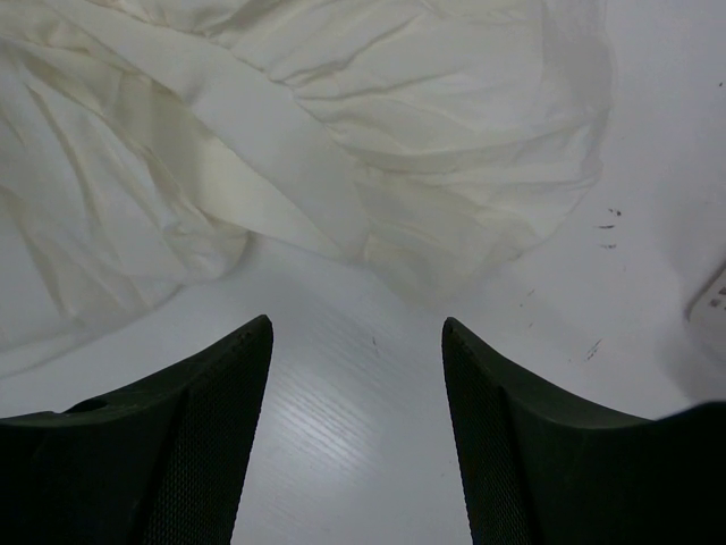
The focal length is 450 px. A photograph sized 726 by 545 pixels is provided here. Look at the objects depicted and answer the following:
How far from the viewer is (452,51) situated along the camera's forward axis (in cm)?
18.0

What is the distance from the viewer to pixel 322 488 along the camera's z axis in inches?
11.61

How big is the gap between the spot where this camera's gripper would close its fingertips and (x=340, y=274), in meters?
0.113

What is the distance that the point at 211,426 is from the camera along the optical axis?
9.4 cm

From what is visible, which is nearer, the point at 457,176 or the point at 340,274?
the point at 457,176

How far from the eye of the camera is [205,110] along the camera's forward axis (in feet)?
0.581

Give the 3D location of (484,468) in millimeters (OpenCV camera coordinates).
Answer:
(23, 40, 90)

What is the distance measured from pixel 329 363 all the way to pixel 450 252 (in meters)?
0.100

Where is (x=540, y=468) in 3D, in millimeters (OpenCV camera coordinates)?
(23, 27, 60)

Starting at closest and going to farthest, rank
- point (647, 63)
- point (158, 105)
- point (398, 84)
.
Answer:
point (398, 84) < point (158, 105) < point (647, 63)

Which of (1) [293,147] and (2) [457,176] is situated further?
(2) [457,176]

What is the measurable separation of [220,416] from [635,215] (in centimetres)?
29.3

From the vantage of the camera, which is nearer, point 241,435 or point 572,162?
point 241,435

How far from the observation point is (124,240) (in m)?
0.209

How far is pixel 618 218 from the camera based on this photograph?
291 mm

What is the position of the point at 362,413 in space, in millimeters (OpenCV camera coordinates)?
(-7, 93, 287)

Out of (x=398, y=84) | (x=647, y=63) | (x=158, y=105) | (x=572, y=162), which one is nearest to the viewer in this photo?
(x=398, y=84)

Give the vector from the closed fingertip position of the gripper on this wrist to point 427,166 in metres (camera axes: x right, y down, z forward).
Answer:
(0.031, -0.067, 0.057)

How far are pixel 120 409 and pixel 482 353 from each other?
0.078 meters

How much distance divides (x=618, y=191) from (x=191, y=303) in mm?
272

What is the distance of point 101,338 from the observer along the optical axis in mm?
240

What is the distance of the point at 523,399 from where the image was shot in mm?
81

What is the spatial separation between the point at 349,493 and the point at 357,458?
0.092 ft

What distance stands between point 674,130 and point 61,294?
374 mm

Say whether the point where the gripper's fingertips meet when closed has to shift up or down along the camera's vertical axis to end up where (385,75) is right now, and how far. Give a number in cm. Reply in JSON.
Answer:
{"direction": "up", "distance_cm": 9.7}

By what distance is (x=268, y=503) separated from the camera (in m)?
0.289

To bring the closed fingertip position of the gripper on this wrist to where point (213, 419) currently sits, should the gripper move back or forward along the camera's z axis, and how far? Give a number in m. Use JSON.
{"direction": "back", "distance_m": 0.054}
